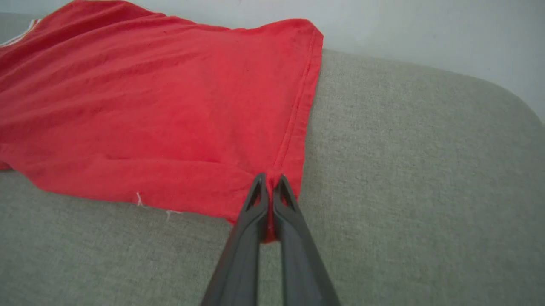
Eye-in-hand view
In this image, which is closer: pixel (372, 66) or pixel (414, 228)?
pixel (414, 228)
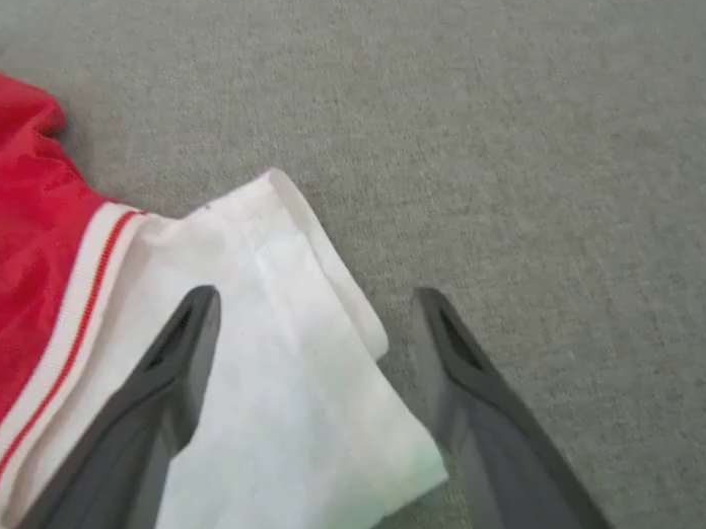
In this image, which is closer: pixel (469, 53) or pixel (241, 267)?
pixel (241, 267)
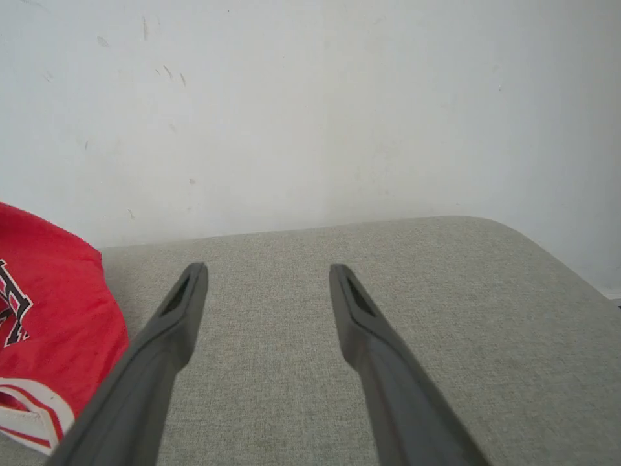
In this image, which is closer: pixel (502, 369) or pixel (389, 133)?
pixel (502, 369)
